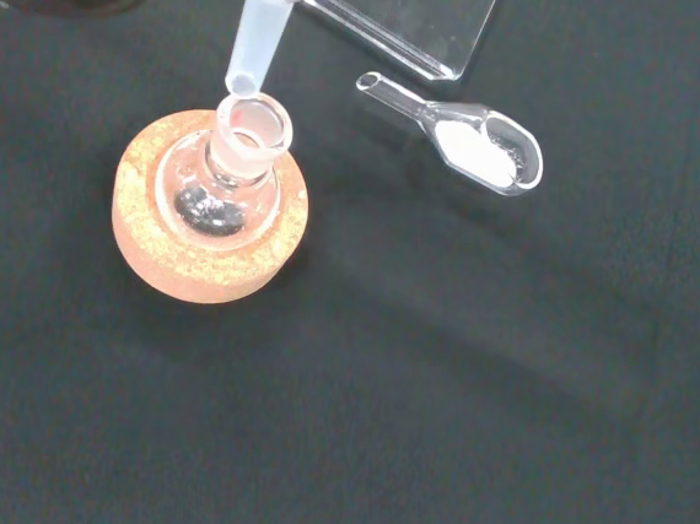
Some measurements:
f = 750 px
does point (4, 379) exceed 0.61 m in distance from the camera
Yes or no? No
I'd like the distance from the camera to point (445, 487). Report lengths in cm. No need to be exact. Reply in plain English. Point (445, 487) has a depth from the camera of 34 cm.
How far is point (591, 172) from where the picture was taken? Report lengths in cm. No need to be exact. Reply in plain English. Along the camera's viewing axis, point (591, 172) is 43 cm out.
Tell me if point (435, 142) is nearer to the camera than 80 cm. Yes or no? Yes
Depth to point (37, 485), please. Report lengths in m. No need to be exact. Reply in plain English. The distance from the camera to point (37, 485) is 0.28 m.
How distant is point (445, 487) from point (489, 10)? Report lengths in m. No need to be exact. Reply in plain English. Taking depth into account, point (489, 10) and point (445, 487) are 0.27 m apart.
